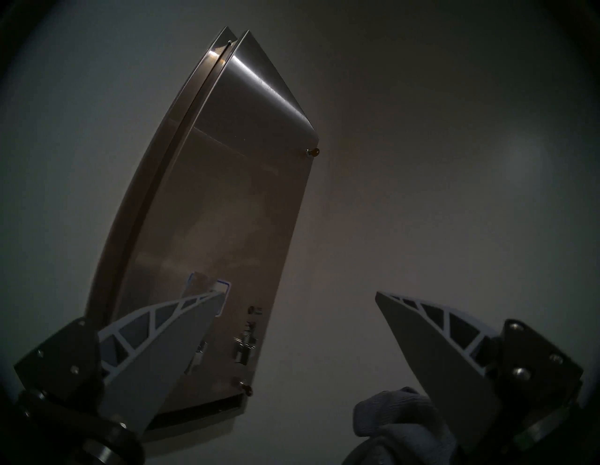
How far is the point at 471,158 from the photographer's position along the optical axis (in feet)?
2.028

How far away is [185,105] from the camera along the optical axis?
0.312m

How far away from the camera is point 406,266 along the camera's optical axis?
63.5 centimetres

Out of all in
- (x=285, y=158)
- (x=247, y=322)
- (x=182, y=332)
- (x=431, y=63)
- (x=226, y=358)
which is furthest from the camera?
(x=431, y=63)

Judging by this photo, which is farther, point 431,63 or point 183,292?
point 431,63

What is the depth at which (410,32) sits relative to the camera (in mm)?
802

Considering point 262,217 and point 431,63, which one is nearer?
point 262,217

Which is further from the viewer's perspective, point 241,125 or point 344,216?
point 344,216

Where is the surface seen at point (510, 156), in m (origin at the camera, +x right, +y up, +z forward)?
(0.627, 0.229, 0.566)

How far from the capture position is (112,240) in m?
0.256

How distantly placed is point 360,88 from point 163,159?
0.828 m

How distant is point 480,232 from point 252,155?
62.1 cm

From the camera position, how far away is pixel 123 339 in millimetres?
60

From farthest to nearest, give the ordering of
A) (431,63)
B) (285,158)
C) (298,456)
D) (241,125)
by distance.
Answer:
(431,63), (298,456), (285,158), (241,125)

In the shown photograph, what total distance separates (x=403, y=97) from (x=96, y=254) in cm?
95.1

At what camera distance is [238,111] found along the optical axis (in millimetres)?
346

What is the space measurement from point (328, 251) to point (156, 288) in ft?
1.782

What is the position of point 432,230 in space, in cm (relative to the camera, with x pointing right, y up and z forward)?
(38.2, 0.8, 62.7)

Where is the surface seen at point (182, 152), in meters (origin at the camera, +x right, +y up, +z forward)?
(-0.150, 0.105, 0.278)

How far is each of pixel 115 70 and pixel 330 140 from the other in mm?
625

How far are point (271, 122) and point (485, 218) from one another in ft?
2.017

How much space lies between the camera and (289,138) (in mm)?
468

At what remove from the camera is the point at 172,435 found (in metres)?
0.281
